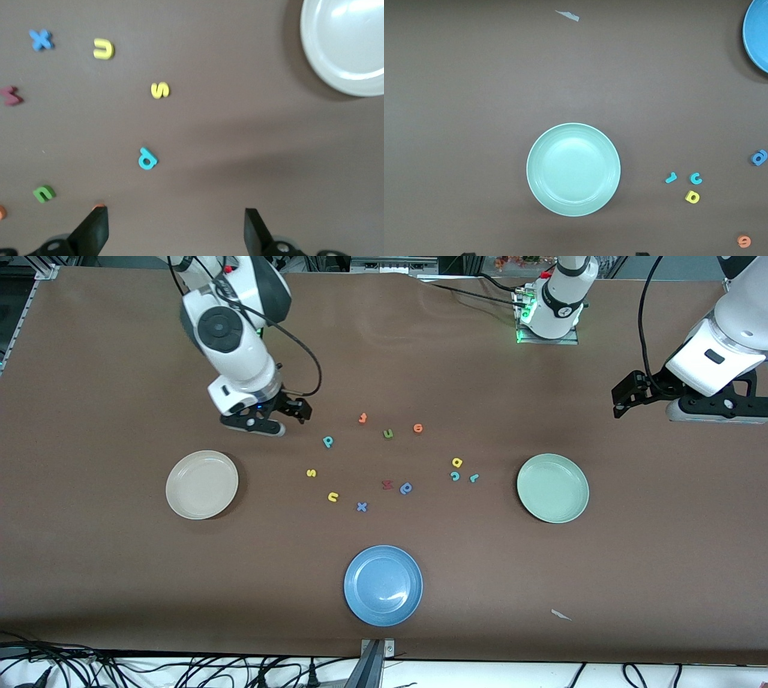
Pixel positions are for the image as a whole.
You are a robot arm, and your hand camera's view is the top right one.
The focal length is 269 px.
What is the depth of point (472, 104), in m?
0.585
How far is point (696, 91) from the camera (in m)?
0.567
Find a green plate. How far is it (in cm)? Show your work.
Pixel: (574, 170)
Edges: (531, 148), (615, 191)
Span in the image = √((615 - 531)² + (191 - 148)²) = 94 px
Real span ≈ 19.6 cm
Depth = focal length · real span / span in the image = 269 · 19.6 / 94 = 56.1 cm
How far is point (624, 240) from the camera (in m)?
0.593
